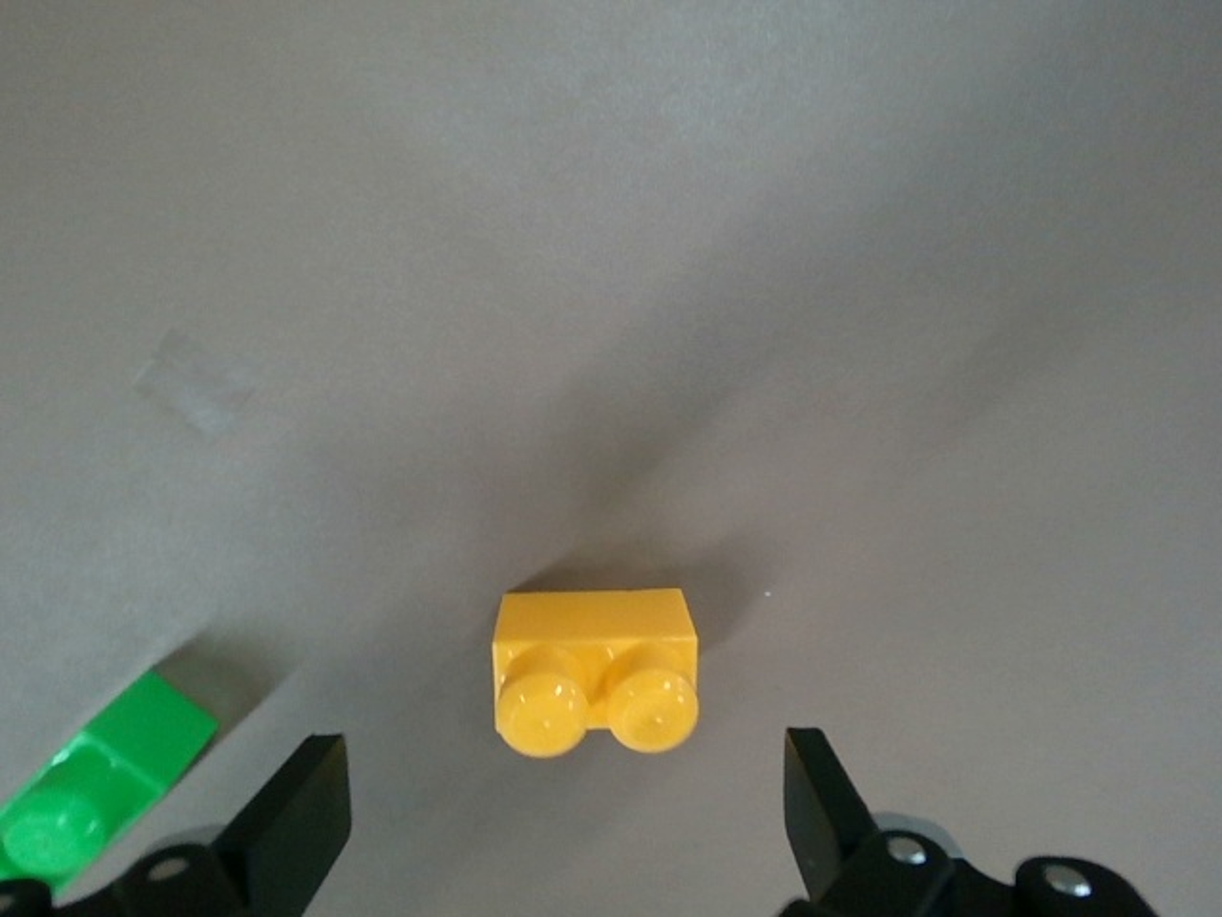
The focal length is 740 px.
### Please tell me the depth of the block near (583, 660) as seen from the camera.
approximately 225 mm

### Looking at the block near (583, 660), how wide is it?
approximately 61 mm

